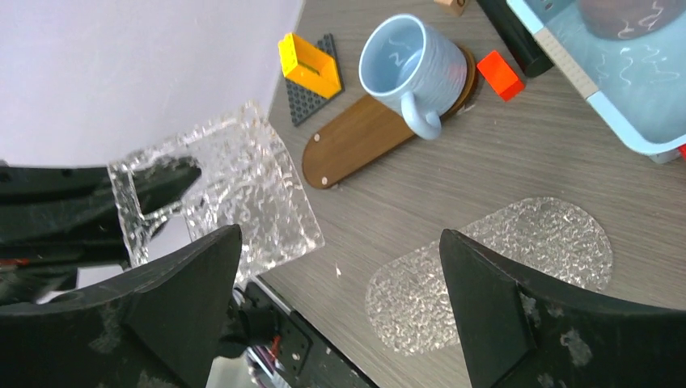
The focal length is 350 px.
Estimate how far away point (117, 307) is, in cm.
7.1
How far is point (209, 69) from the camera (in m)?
0.70
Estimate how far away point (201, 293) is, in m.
0.11
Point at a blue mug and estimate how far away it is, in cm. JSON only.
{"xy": [434, 66], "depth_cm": 36.4}
